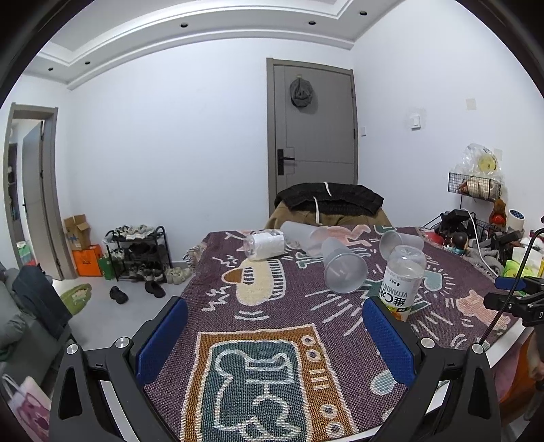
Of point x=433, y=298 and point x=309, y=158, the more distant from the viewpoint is point x=309, y=158.
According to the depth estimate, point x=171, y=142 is 5 ft from the camera.
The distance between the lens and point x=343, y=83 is 5 ft.
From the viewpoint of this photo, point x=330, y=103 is 6 ft away.
